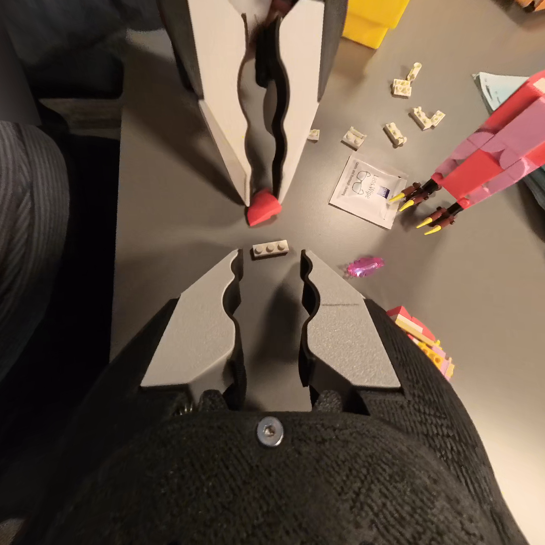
How far is pixel 224,13 from me, looking through this camera? 10.5 cm from the camera.
Say the depth of pixel 25,284. Looks like 16.5 cm.
Relative to the camera, is pixel 95,327 nearer than pixel 294,229? No.
I'm wondering how far pixel 95,327 is from pixel 224,13. I'd say 23.3 cm.
Is the camera more than 7.1 cm away from pixel 10,430? Yes.
